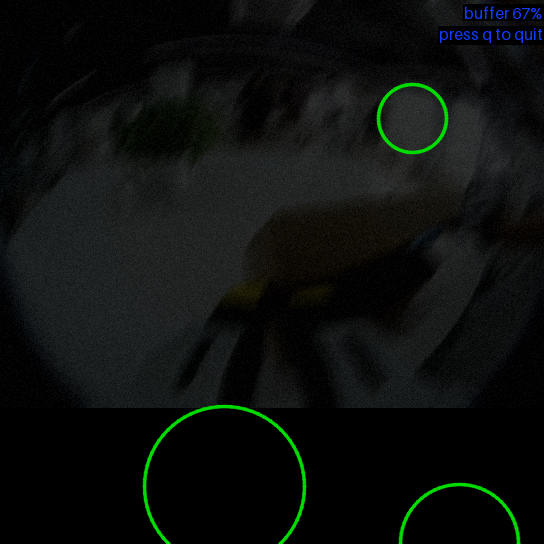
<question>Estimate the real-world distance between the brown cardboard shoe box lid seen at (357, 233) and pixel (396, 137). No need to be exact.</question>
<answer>~5.4m</answer>
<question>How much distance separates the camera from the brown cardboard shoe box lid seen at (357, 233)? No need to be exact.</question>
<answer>Roughly 0.1m from the viewpoint.</answer>
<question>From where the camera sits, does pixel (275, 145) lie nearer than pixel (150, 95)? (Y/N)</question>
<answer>Y</answer>
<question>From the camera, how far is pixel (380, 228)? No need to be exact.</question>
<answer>Somewhere near 0.1m.</answer>
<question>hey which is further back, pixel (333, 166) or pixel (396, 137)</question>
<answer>Pixel (396, 137) lies farther out.</answer>
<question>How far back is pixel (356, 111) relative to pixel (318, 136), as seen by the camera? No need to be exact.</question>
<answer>Around 3.2m deeper.</answer>
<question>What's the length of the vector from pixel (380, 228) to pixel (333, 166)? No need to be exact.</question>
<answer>About 0.8m apart.</answer>
